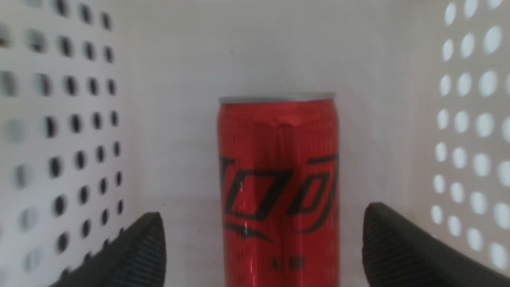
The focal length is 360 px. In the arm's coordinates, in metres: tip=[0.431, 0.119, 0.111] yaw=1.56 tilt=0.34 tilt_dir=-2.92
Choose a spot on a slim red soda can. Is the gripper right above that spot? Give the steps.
Slim red soda can: pixel (278, 191)
Spot straight below the gripper: (273, 209)
Gap right in the picture ≈ 0.002 m
Gap up in the picture ≈ 0.008 m
Picture right, in the arm's axes = (cos(yaw), sin(yaw)) = (cos(1.56), sin(1.56)) = (0.011, 1.000)
Picture up, in the arm's axes = (-sin(yaw), cos(yaw)) = (-1.000, 0.011)
Move = gap right · picture right + gap up · picture up = 0.002 · (0.011, 1.000) + 0.008 · (-1.000, 0.011) = (-0.008, 0.002) m
New position = tip + move = (0.431, 0.119) + (-0.008, 0.002) = (0.423, 0.121) m
Length of the move = √((-0.008)² + 0.002²) = 0.008 m
Lined up (within 0.02 m)? 0.008 < 0.02, so yes
